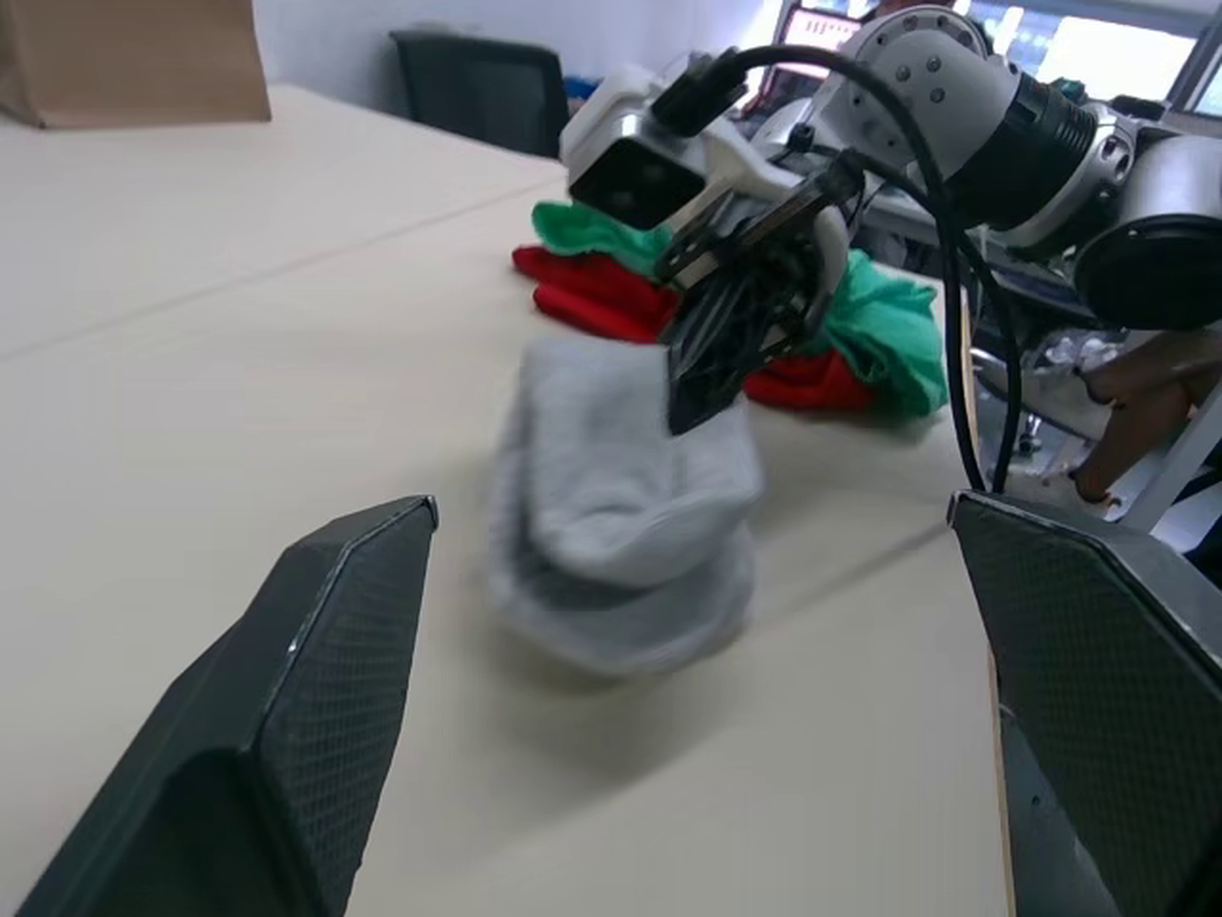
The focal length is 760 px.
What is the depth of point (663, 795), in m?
0.185
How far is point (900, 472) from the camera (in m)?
0.366
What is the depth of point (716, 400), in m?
0.242
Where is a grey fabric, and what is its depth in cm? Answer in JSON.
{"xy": [621, 564], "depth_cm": 18.9}
